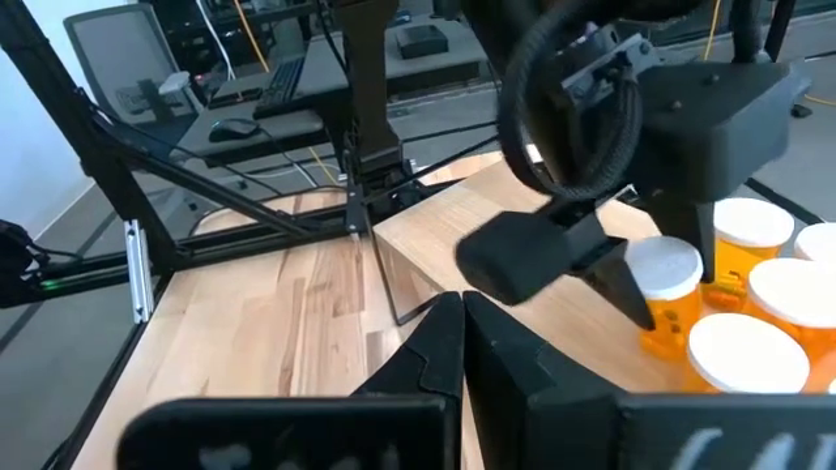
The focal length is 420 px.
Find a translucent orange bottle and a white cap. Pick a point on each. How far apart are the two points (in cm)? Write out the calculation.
Translucent orange bottle: at (662, 260), depth ≈ 24.8 cm
White cap: at (747, 358), depth ≈ 19.1 cm
Gap across the image ≈ 4.2 cm
Depth gap = 24.8 - 19.1 = 5.7 cm
Straight-line distance = √(gap across the image² + depth gap²) = √(4.2² + 5.7²) = 7.1 cm
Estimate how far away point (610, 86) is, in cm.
20.4
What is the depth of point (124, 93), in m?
2.258
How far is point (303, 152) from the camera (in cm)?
105.1
